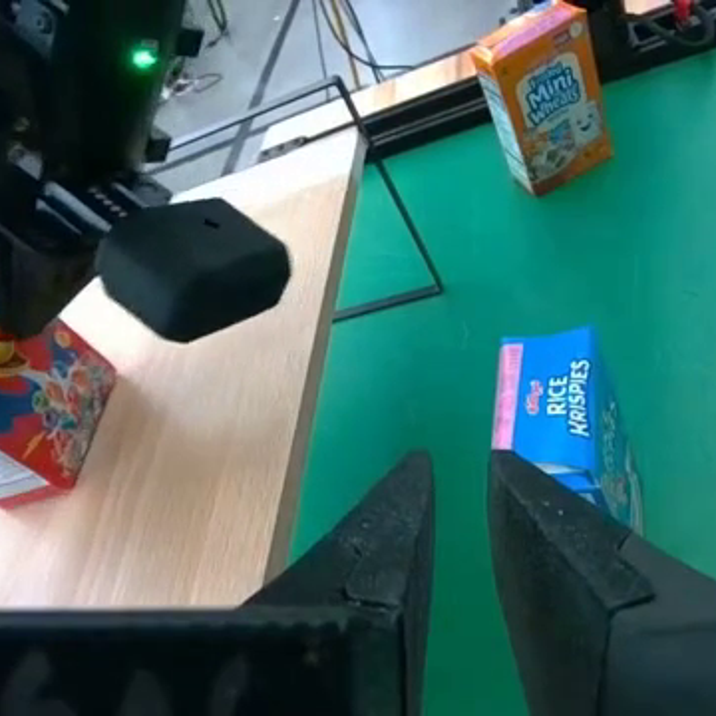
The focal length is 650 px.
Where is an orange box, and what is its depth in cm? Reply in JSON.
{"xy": [536, 58], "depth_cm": 44.4}
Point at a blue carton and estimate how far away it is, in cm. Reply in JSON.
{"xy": [557, 416], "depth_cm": 23.3}
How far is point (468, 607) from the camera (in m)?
0.33
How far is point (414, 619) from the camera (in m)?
0.07
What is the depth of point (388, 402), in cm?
44.7
